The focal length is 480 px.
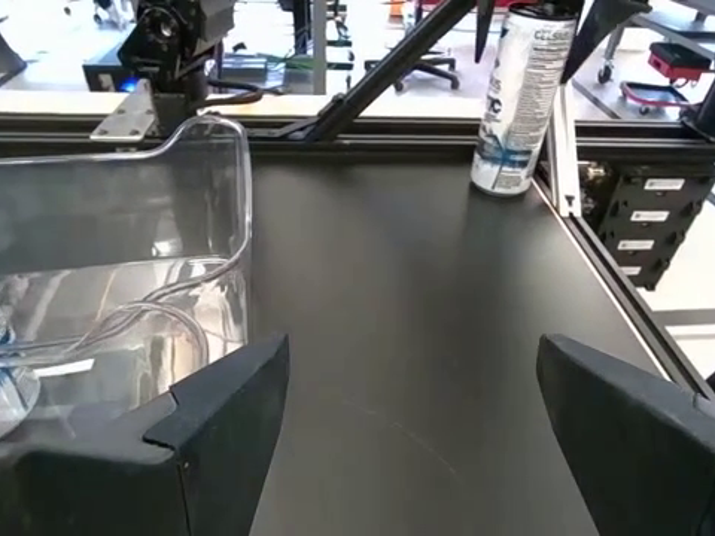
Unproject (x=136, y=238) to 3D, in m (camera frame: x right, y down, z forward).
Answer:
(-0.165, -0.022, 0.364)

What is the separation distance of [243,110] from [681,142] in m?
0.503

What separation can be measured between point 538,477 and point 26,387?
262 mm

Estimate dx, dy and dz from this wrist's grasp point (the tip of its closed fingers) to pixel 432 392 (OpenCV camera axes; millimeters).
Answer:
(31, 53, 174)

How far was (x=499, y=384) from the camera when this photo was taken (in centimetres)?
28.8

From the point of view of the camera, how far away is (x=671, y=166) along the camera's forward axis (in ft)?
1.737

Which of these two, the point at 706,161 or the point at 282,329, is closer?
the point at 282,329

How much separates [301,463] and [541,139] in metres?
0.345

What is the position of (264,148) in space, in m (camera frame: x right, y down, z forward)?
(-0.096, -0.124, 0.504)

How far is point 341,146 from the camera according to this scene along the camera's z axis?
505mm

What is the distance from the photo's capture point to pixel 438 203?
44.7 centimetres

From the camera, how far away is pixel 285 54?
2967mm

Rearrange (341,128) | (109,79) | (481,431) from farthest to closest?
(109,79), (341,128), (481,431)

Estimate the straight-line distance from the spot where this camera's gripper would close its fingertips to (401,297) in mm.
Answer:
238

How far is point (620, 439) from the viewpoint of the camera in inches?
2.94

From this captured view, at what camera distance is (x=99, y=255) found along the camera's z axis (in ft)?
1.206

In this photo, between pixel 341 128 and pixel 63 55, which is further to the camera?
pixel 63 55

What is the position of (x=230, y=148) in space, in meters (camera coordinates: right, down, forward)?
(-0.081, -0.076, 0.309)

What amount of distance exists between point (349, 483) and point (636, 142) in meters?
0.498

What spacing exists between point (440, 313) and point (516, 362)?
0.199ft

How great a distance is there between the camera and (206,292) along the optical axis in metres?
0.197

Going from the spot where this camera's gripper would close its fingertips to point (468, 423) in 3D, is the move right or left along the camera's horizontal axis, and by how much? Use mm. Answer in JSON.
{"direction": "right", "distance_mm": 49}

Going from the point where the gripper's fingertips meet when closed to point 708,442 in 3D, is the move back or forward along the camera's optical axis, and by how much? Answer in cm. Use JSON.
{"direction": "back", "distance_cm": 5.0}

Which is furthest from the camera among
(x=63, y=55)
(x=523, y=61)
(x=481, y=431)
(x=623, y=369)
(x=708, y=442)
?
(x=63, y=55)

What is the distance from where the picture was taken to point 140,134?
48.7cm

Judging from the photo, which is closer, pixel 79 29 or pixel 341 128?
pixel 341 128

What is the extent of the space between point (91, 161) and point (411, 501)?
0.962 ft
